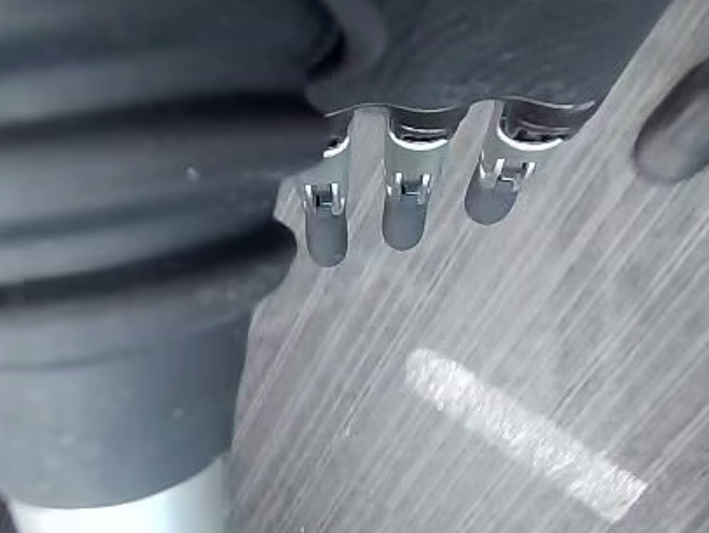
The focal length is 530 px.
[request] Am I right that the point at (x=648, y=18) is closer to the camera than the point at (x=180, y=498), or not?
[reply] Nope.
[request] How far away does the point at (x=337, y=532) sit from the point where this was shot? No need to be exact.
[reply] 26 inches.
[request] Where along the depth axis is the point at (x=60, y=250), counting from the camera? No need to be exact.
[reply] 2 inches.
[request] Estimate the distance that separates the point at (x=247, y=304) and the point at (x=337, y=532). No need to be exact.
[reply] 27 inches.
[request] How far away from the viewer does the point at (x=44, y=429) sit? No need to be exact.
[reply] 2 inches.
[request] What's the as-the-crow-flies distance from the point at (x=648, y=18) to the point at (x=44, y=429)? No need to be exact.
[reply] 4 inches.
